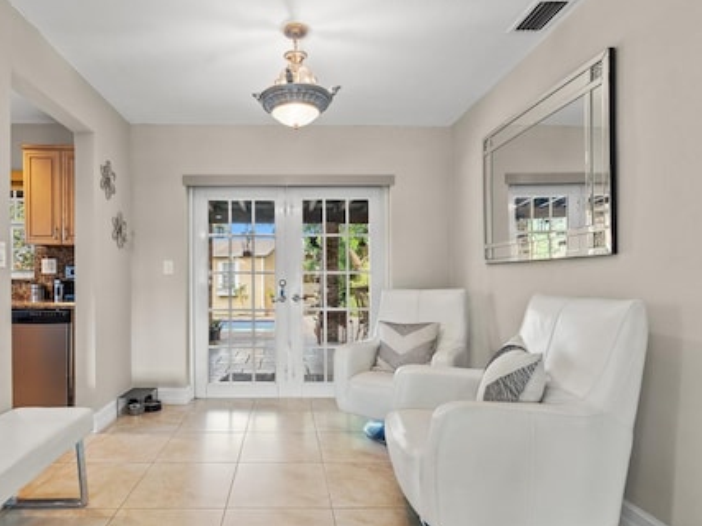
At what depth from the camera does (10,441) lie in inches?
66.5

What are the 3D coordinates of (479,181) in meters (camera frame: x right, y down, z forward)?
(0.92, -0.60, 3.81)

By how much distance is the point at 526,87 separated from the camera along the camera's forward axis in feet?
10.3

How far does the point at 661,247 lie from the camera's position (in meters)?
2.05

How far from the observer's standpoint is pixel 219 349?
4.28 m

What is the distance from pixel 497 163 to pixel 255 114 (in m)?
1.86

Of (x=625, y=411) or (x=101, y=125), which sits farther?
(x=101, y=125)

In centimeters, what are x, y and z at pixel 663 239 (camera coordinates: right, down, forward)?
(117, -9, 204)

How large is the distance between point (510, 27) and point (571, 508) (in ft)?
7.56

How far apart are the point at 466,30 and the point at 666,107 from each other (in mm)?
1142

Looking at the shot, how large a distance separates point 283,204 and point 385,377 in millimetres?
1876

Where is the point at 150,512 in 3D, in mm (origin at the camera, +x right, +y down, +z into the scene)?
(-929, 1151, 2131)

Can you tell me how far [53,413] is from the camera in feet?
6.83

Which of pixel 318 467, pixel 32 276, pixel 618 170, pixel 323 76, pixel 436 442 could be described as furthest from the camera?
pixel 32 276

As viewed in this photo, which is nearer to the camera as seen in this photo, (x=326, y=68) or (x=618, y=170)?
(x=618, y=170)

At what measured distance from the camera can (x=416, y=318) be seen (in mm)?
3738

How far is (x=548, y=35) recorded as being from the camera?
2.87m

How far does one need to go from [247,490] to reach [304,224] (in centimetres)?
246

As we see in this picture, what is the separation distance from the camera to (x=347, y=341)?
441 centimetres

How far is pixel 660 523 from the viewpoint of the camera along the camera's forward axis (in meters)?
2.02

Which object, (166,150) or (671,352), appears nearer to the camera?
(671,352)

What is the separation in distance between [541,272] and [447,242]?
1.53m

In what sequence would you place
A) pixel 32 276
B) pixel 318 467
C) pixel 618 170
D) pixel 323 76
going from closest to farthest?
1. pixel 618 170
2. pixel 318 467
3. pixel 323 76
4. pixel 32 276
